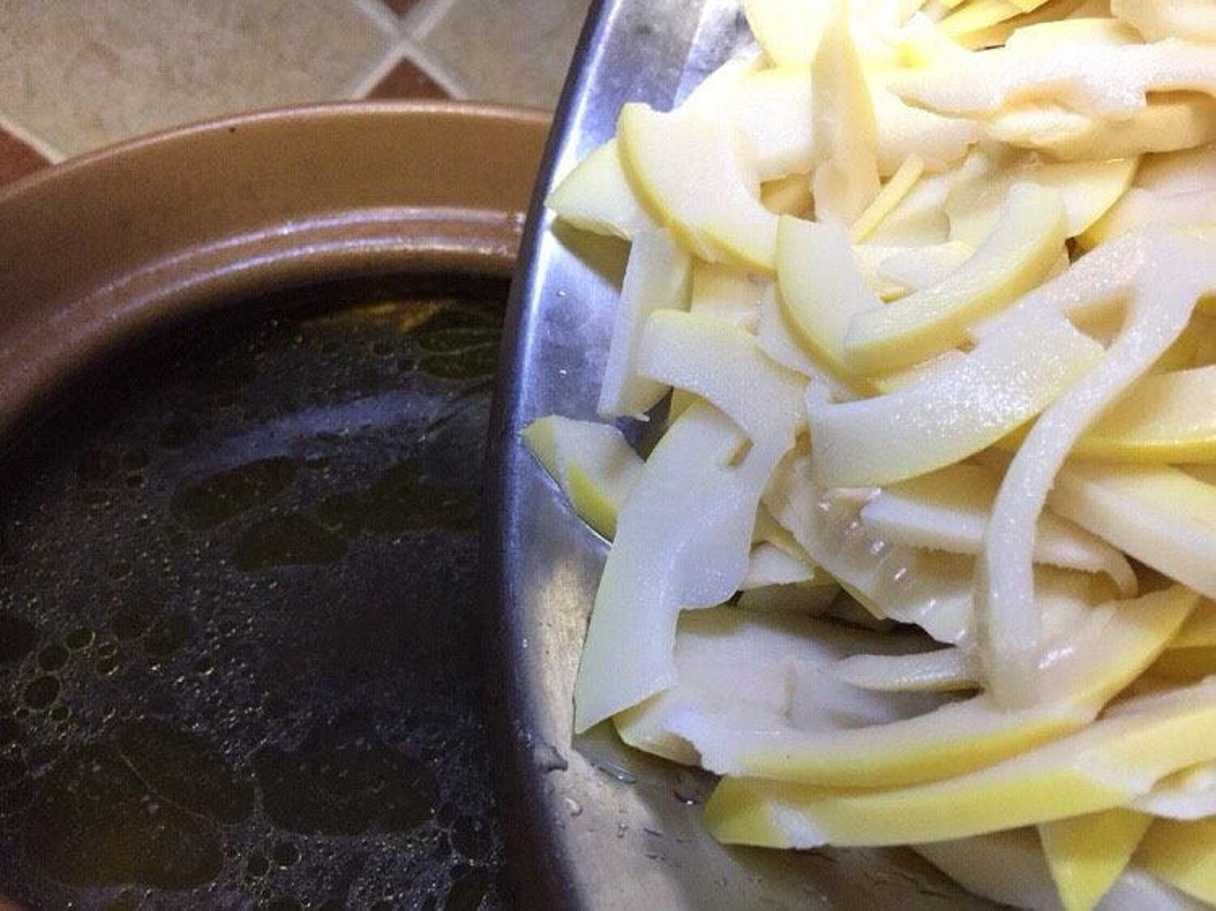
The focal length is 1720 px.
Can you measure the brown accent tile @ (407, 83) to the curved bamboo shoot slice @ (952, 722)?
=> 322 mm
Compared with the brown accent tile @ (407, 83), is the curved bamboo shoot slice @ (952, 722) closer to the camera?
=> yes
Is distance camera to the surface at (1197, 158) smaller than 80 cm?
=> yes
